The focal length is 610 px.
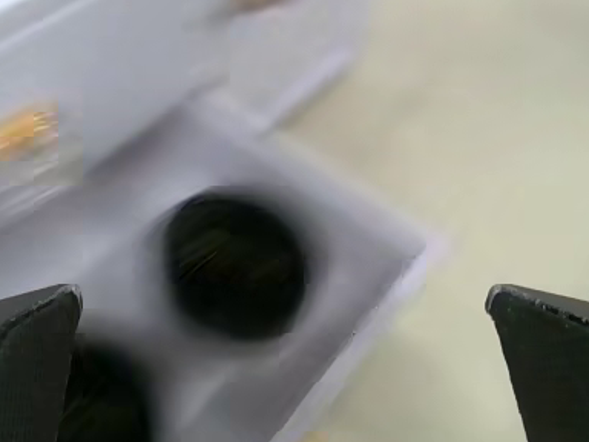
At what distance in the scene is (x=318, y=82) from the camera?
0.300m

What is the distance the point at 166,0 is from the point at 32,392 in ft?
0.383

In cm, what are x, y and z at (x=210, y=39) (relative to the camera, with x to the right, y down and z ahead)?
(-2.6, -5.6, 18.6)

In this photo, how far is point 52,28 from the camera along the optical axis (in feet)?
0.434

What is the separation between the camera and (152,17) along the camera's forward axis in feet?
0.518

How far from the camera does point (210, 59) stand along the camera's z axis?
0.191 m

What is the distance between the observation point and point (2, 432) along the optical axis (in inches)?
2.53

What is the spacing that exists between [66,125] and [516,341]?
0.116 metres

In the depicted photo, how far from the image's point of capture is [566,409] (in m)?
0.082

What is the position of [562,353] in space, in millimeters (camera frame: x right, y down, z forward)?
(36, 18, 84)

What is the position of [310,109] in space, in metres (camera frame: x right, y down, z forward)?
(0.007, -0.056, 0.314)

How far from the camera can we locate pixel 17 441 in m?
0.068

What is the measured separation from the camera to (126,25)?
152 mm

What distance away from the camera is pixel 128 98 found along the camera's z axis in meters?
0.166

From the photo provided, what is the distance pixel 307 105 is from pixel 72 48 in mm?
186
